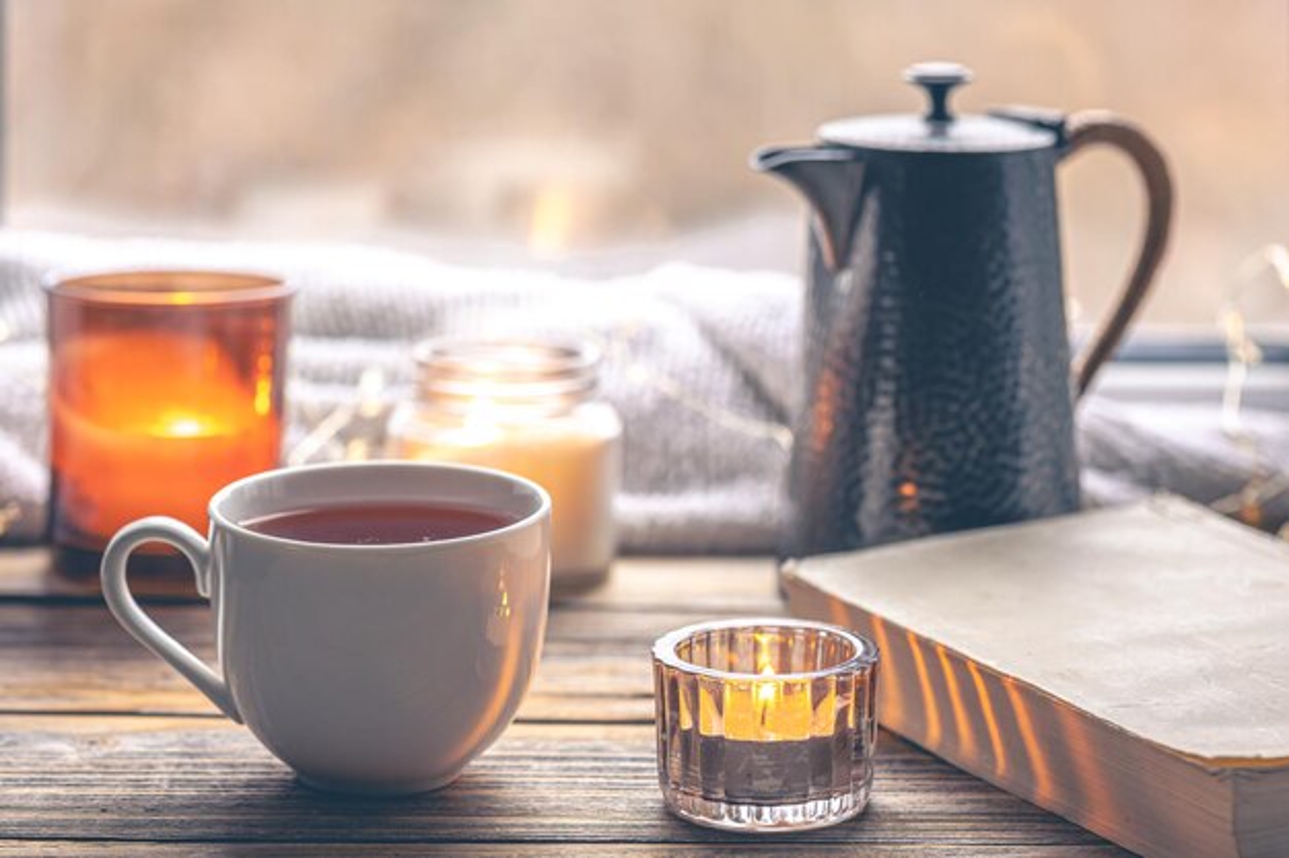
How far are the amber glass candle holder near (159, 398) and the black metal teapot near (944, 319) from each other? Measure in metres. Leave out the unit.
0.293
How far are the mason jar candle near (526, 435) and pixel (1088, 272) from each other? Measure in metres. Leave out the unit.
0.481
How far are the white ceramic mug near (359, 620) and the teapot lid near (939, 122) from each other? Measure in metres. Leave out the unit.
0.315
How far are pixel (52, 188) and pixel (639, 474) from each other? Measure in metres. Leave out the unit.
0.430
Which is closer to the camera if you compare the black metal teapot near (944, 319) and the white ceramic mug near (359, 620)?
white ceramic mug
